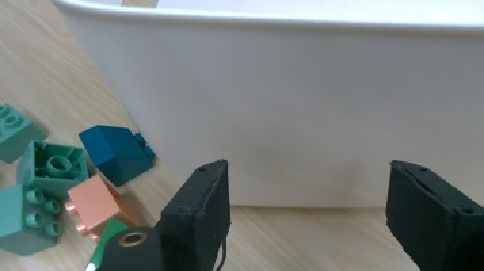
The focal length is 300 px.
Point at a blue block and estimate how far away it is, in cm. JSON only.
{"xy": [121, 153], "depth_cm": 19.6}
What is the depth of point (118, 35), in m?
0.081
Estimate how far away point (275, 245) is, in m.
0.192
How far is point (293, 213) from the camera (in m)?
0.204
